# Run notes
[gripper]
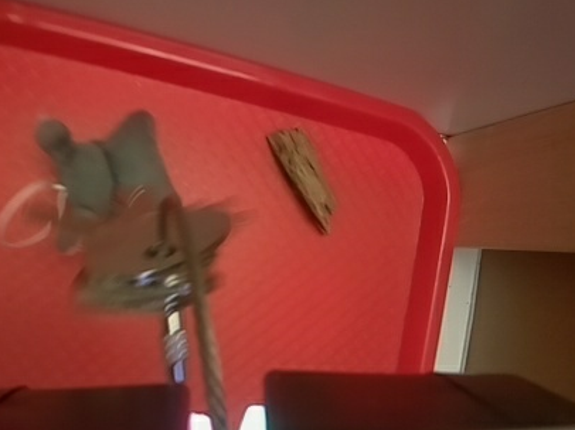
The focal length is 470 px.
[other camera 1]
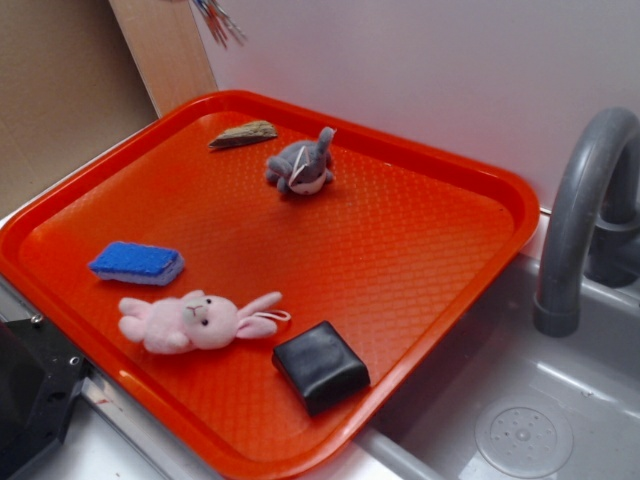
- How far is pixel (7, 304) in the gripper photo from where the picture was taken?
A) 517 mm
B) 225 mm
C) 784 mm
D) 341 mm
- B
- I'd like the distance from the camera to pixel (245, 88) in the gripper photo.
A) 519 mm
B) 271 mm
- B
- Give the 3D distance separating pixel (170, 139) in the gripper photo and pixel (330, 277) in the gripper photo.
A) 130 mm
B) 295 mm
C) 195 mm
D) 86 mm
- A
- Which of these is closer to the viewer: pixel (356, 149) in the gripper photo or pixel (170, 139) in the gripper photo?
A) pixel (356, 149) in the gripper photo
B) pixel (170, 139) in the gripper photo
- B
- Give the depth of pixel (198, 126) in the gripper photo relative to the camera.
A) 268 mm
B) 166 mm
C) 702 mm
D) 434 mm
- A
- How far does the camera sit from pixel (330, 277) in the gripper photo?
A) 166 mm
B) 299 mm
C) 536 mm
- B
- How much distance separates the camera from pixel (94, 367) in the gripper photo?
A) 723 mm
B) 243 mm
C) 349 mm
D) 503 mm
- B
